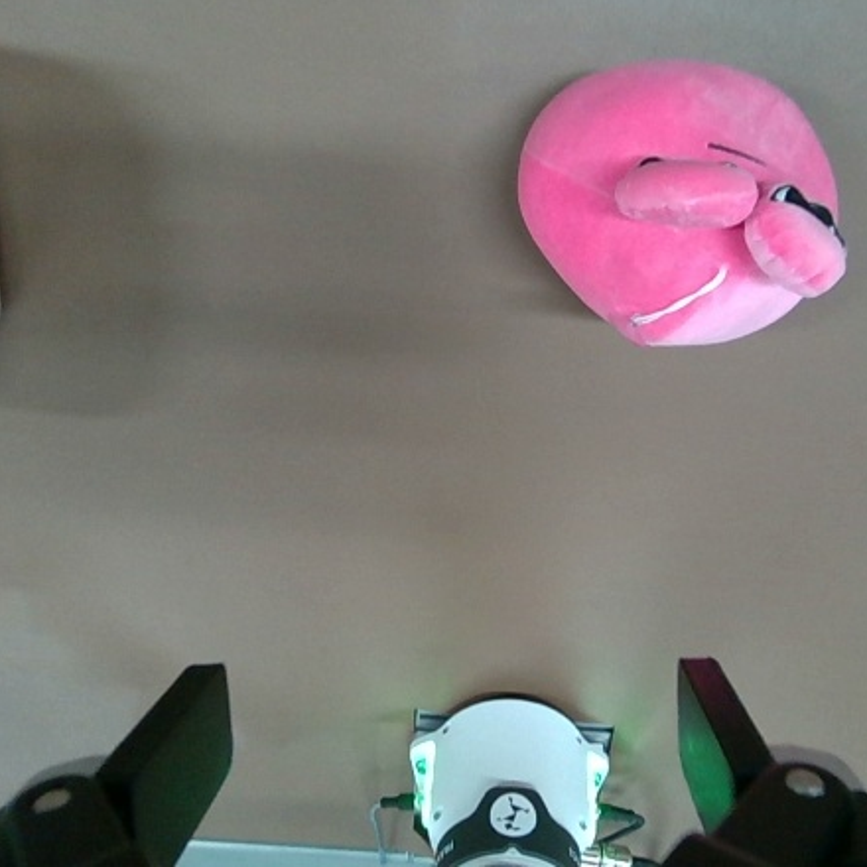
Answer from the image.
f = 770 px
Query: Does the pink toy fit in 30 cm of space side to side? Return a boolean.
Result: True
